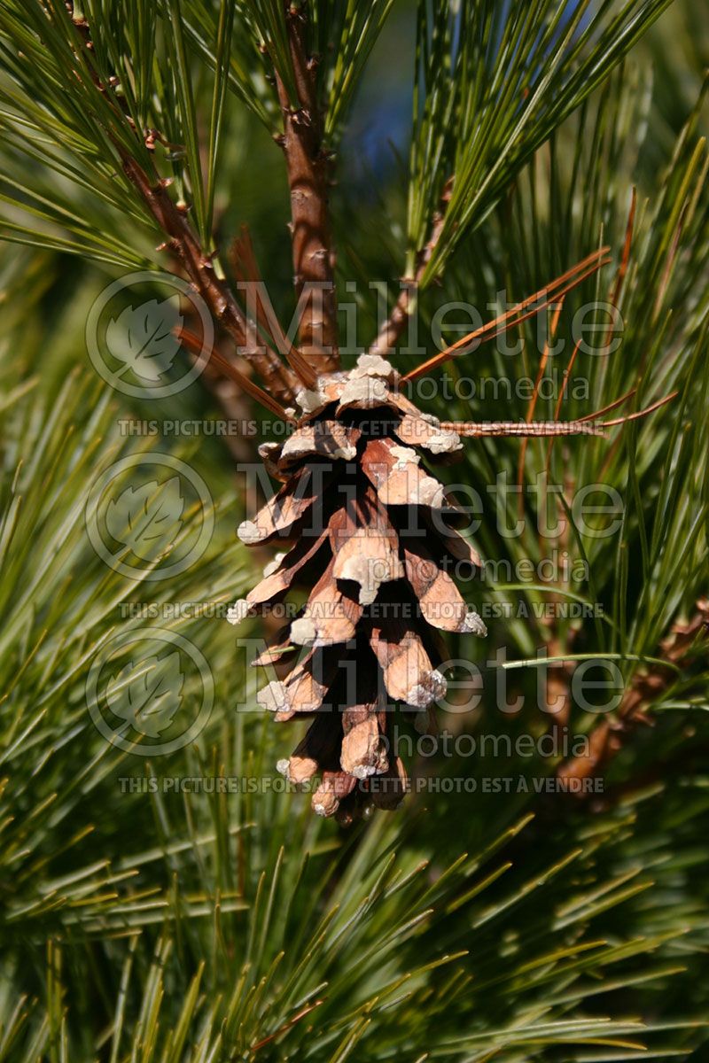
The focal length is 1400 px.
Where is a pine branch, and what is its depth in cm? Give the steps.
Position in the image: (208, 280)
Edge pixels: (121, 152), (289, 400)
Apparent size = √((289 - 121)² + (400 - 152)²) = 300 px
True size ≈ 6.3 cm
Depth = focal length · true size / apparent size = 1400 · 6.3 / 300 = 29.4 cm
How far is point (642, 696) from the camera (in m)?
0.327
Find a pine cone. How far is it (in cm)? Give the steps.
Position in the image: (359, 581)
Edge pixels: (350, 820), (366, 355)
Apparent size = √((366 - 350)² + (820 - 355)²) = 465 px
True size ≈ 9.8 cm
Depth = focal length · true size / apparent size = 1400 · 9.8 / 465 = 29.5 cm
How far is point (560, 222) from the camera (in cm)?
33.5
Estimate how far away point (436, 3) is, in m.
0.308
